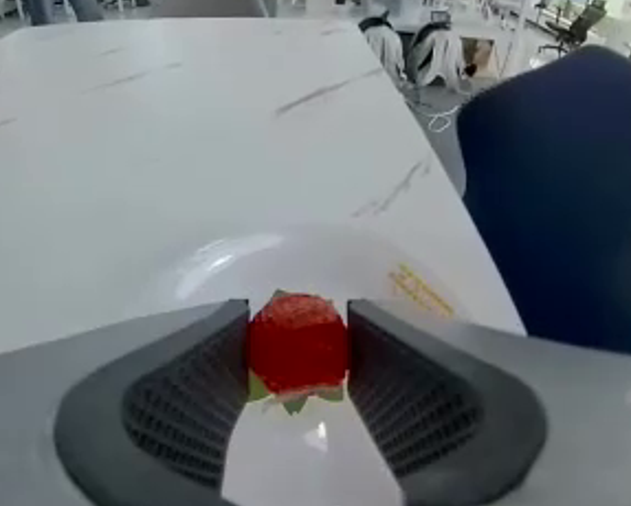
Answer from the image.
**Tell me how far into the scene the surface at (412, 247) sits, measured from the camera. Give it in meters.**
0.187 meters

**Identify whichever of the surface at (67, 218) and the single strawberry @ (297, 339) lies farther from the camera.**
The surface at (67, 218)

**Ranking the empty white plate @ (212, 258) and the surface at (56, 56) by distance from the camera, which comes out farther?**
The surface at (56, 56)

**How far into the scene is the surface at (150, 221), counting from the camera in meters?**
0.186 meters

